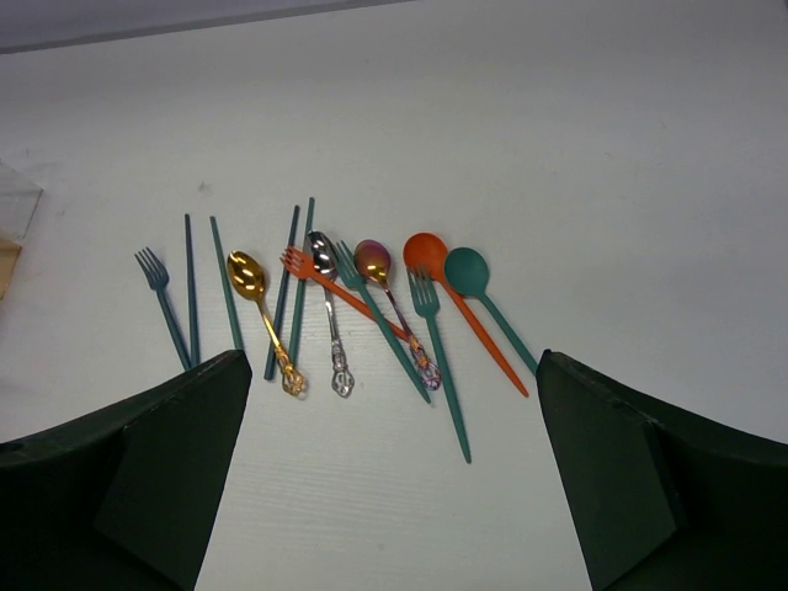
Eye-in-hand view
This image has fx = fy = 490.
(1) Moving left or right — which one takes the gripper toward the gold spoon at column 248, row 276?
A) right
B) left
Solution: B
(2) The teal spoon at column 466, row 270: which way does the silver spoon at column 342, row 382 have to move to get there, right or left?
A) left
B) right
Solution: B
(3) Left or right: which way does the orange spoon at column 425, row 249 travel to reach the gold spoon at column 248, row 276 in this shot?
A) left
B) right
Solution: A
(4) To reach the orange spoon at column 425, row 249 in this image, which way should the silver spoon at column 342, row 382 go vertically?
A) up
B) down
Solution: A
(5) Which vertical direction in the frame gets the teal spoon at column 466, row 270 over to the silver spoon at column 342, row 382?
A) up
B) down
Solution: B
